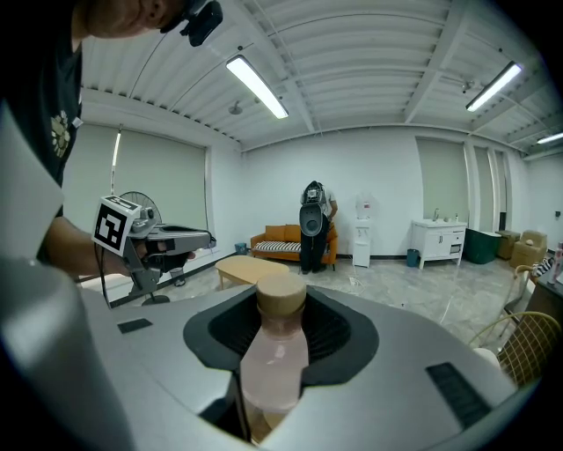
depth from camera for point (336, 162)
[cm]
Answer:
~251.3 centimeters.
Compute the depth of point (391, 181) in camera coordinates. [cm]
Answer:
~210.0 centimeters.
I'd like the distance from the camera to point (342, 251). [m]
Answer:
~2.667 meters.
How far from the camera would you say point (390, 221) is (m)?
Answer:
~2.197 meters.
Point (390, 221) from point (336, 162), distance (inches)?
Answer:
~62.8 inches.
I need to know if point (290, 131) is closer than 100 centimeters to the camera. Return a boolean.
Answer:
False
